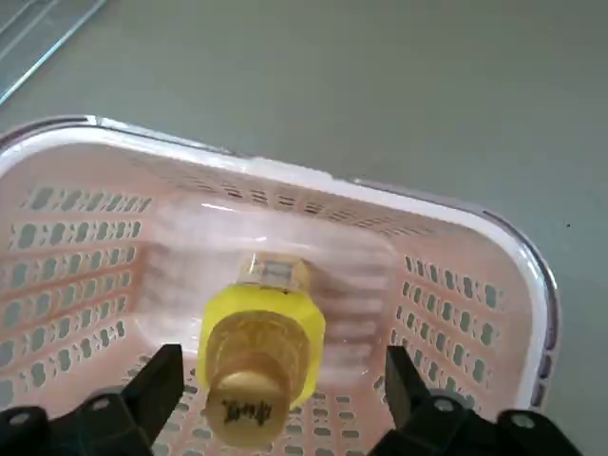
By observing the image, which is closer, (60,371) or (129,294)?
(60,371)

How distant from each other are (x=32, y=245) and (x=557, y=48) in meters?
0.46

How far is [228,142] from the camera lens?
0.34 metres

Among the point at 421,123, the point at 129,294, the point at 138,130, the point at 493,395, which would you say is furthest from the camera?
the point at 421,123

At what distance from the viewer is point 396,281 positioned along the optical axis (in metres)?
0.34

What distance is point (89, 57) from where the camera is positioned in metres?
0.33

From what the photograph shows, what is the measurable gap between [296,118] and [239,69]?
0.07 m

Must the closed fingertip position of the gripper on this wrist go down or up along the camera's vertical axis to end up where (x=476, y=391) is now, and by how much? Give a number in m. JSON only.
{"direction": "down", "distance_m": 0.041}

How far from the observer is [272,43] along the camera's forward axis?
0.34 m

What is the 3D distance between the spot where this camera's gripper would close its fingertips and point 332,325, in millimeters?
200

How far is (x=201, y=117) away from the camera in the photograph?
337mm

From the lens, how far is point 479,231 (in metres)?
0.18

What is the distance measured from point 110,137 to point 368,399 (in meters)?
0.28

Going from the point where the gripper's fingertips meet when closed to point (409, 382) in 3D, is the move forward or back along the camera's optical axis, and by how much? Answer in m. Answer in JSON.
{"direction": "back", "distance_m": 0.044}

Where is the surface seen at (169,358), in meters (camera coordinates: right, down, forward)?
(-0.048, 0.044, 0.129)

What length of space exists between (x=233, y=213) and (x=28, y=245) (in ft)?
0.54

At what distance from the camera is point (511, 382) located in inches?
7.43

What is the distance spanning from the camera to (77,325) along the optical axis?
26.0cm

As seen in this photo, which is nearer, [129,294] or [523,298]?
[523,298]

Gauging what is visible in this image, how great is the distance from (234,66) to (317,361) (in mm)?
276

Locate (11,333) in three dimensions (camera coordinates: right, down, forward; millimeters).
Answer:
(-162, 56, 202)

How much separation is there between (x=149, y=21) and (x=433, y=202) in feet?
1.01

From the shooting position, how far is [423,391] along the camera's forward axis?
0.11 meters

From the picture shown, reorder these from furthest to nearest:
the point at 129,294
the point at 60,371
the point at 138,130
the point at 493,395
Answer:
the point at 129,294 → the point at 60,371 → the point at 493,395 → the point at 138,130

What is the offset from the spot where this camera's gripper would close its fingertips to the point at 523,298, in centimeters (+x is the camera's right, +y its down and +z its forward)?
(11.8, -1.8, 2.8)

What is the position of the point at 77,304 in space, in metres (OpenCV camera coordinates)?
(-0.160, 0.050, 0.256)
